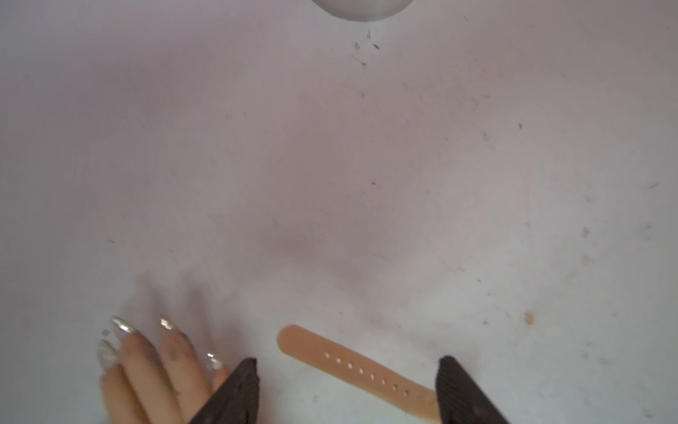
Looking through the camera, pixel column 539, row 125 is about 19 centimetres away.
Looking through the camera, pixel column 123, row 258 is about 18 centimetres away.
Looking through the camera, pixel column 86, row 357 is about 17 centimetres away.
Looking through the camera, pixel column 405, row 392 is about 16 centimetres away.
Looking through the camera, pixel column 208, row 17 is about 22 centimetres away.
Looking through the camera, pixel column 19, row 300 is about 18 centimetres away.
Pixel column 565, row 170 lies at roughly 19 centimetres from the camera.
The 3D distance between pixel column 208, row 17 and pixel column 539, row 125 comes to 25 centimetres.
